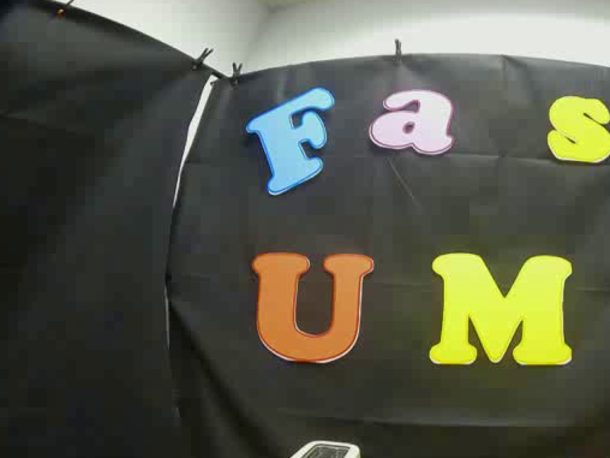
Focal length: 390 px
**what depth is the spot at (189,242) at
Measure in inches.**
43.2 inches.

**Find the distance between the spot at (552,131) and the camera. Measure in inches.**
33.1 inches.

**Not the pixel distance, the real one: how far is the spot at (552,131) from the spot at (596,214) in inches?**
11.2 inches.

**How far do you reckon the spot at (159,302) is from the spot at (414,79) in inches?**
38.8 inches.

**Report the depth value at the spot at (199,96). Measure in inches.**
48.7 inches.

**I'm wondering how far the spot at (171,134) is from the spot at (189,242). Measure in inches.**
15.2 inches.

**The spot at (414,79) — depth in inches?**
41.1 inches.

